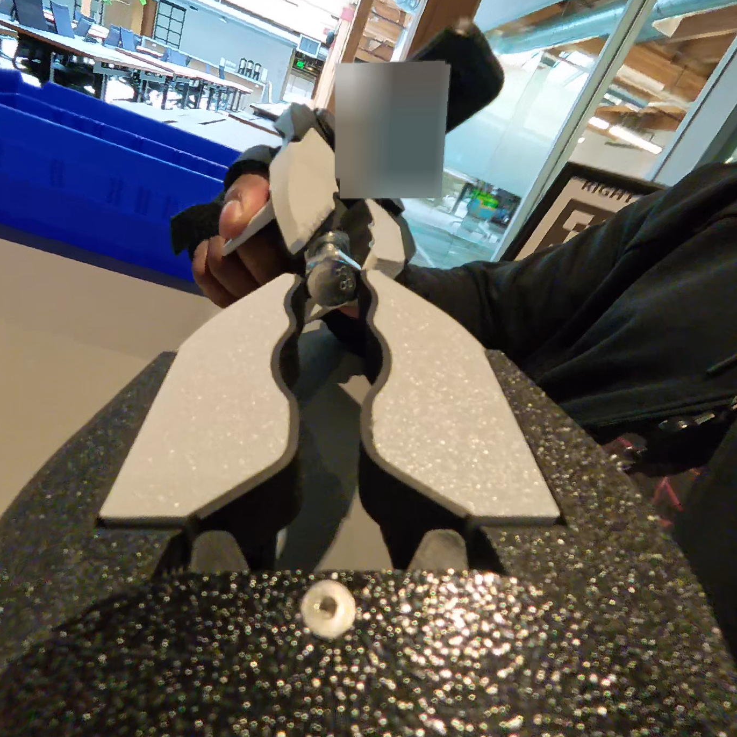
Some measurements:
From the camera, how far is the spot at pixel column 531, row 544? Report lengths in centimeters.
6.7cm
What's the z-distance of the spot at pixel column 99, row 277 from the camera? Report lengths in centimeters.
33.5cm
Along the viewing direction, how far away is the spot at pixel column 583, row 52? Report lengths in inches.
136.5in
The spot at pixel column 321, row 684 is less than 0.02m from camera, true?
no
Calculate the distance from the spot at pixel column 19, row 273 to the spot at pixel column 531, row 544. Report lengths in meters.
0.376m
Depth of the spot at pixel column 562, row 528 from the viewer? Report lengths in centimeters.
6.9cm
